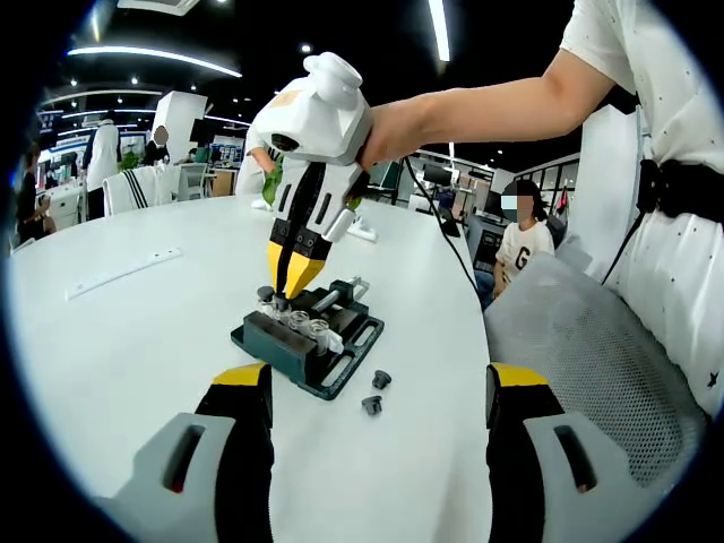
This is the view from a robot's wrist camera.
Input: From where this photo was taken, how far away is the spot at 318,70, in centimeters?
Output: 12.0 centimeters
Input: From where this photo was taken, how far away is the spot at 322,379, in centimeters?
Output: 21.1 centimeters
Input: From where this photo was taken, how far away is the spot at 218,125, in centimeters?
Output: 445.5 centimeters
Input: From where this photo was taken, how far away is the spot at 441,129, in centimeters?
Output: 20.5 centimeters
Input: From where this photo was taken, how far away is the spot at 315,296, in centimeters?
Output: 31.0 centimeters
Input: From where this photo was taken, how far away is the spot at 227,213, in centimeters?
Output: 74.0 centimeters
